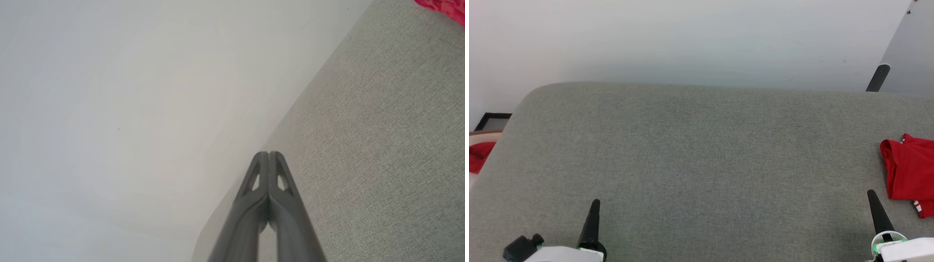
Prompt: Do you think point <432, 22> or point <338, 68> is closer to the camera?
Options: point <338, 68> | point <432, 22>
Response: point <432, 22>

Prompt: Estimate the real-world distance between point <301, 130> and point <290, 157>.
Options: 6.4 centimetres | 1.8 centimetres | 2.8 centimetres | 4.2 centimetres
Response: 4.2 centimetres

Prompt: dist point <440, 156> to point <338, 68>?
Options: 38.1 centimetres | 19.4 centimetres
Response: 19.4 centimetres

